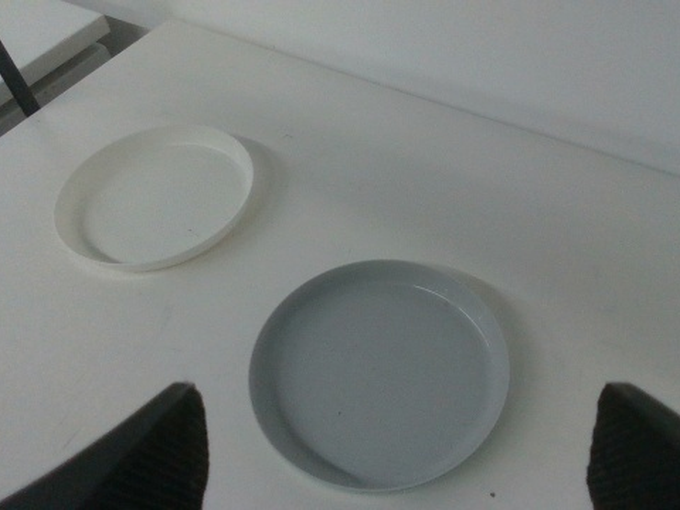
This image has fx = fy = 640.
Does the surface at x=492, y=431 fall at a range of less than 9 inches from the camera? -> no
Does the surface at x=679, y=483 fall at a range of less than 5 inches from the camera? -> yes
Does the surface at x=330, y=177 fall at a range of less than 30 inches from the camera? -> yes
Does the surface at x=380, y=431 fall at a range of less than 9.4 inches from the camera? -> no
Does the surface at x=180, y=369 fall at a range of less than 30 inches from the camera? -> yes
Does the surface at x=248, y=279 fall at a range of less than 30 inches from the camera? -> yes
